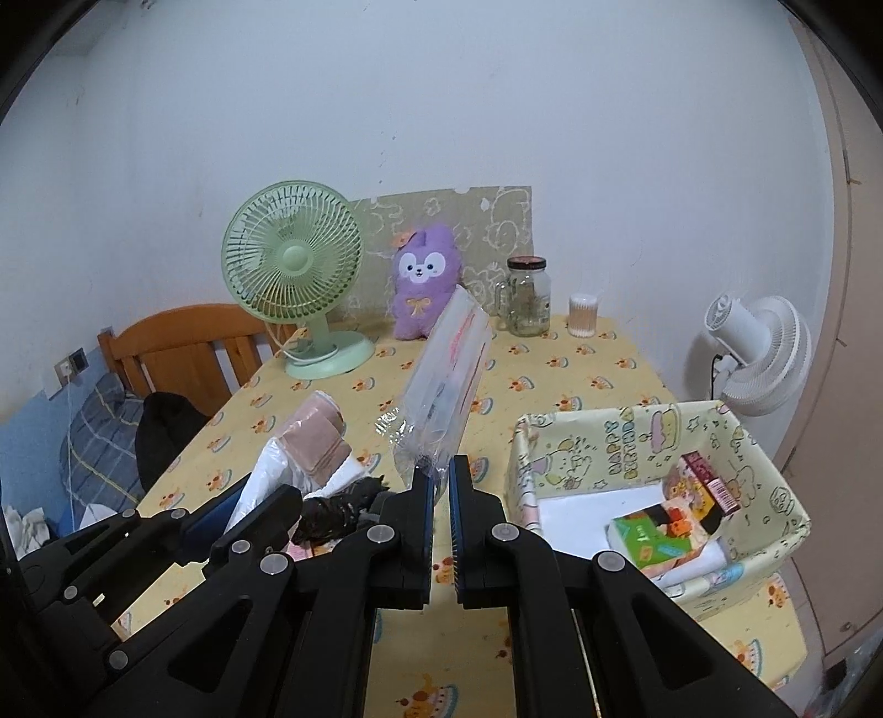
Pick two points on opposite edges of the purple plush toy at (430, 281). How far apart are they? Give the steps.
Real size ≈ 11.5 cm
Endpoints: (395, 281), (457, 282)
Apparent size = sqrt((457 - 395)^2 + (282 - 281)^2) = 62 px
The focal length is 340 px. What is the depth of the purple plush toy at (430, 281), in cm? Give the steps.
Depth = focal length * real size / apparent size = 340 * 11.5 / 62 = 63.1 cm
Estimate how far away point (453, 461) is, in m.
0.112
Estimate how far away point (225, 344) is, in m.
0.783
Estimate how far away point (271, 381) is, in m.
0.555
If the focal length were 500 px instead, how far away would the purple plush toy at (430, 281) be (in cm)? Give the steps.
Depth = focal length * real size / apparent size = 500 * 11.5 / 62 = 92.7 cm
